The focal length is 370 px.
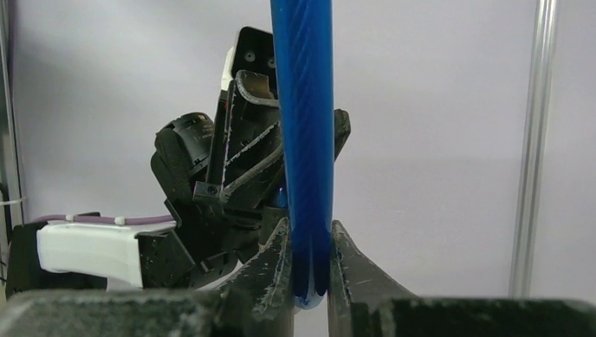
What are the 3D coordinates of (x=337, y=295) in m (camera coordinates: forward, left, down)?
(0.079, -0.008, 0.027)

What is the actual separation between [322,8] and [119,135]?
652mm

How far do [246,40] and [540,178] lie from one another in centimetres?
79.5

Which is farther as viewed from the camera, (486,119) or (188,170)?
(486,119)

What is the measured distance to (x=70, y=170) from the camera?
2.114ft

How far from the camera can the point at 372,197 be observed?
762 millimetres

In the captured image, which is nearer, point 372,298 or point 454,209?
point 372,298

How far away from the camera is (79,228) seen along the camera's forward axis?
0.398 metres

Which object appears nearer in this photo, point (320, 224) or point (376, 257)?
point (320, 224)

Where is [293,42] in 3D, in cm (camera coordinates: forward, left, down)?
(8.4, 0.1, -2.8)

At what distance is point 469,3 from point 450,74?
0.493 feet

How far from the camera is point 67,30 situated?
62.3 cm

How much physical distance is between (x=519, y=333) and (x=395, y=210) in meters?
0.772

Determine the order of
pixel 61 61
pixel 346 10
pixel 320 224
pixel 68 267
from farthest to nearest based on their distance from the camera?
pixel 346 10 → pixel 61 61 → pixel 68 267 → pixel 320 224

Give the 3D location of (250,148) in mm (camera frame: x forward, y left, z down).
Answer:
(207, 26, -11)

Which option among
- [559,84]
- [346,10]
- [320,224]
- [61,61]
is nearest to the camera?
[320,224]

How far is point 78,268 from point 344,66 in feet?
1.799

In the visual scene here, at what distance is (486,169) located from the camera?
80.9 centimetres

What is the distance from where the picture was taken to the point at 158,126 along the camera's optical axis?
0.665 m

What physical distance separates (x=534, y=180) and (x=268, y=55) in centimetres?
77.3

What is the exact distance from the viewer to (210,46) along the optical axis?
66.8 centimetres

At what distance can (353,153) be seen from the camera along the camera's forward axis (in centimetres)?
74.5

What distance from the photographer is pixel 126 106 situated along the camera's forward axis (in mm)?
652
